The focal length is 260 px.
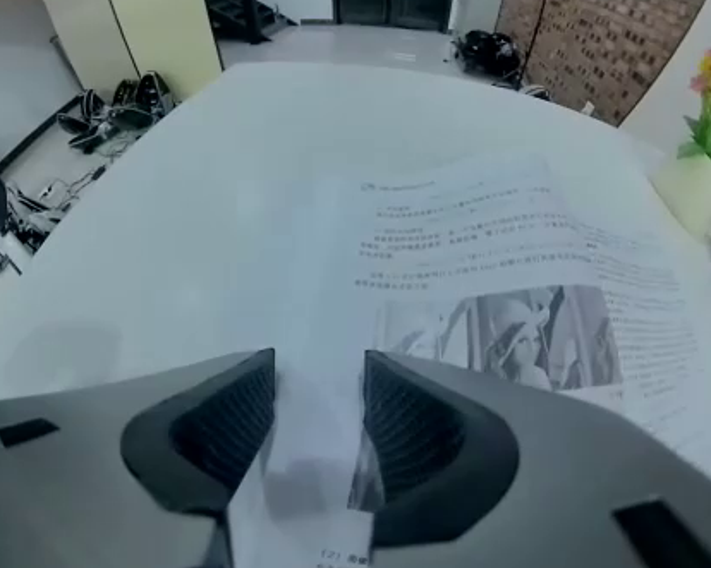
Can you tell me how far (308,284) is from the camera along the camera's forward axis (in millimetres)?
139

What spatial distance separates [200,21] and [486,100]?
207.6 centimetres

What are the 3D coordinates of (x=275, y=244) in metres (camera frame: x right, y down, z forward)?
(-0.047, -0.023, 0.148)

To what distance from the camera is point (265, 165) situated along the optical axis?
0.587 feet

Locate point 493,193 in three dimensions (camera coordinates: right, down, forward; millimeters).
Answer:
(102, -62, 171)

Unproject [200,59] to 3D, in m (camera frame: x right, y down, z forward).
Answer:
(-1.134, -1.634, 1.234)

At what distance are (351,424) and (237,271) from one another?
0.10 metres

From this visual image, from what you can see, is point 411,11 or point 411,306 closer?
point 411,306

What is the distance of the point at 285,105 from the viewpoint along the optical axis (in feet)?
0.73

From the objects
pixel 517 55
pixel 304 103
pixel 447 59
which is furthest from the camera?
pixel 447 59

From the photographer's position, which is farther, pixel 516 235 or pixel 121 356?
pixel 516 235

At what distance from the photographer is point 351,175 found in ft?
0.58

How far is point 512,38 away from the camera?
185.8cm

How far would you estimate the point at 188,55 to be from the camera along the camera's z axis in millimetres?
1195

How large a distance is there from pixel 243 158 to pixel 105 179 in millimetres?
147

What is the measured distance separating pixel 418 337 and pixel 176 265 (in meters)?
0.14

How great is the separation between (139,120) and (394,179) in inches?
88.41

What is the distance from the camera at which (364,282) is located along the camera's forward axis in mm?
142

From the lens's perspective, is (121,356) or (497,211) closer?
(121,356)

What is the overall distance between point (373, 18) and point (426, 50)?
1.58 metres

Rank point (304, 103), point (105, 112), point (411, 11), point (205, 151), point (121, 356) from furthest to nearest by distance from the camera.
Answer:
point (411, 11)
point (105, 112)
point (304, 103)
point (205, 151)
point (121, 356)

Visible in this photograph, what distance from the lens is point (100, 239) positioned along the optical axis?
0.14 metres

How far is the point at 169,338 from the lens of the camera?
12.0 centimetres
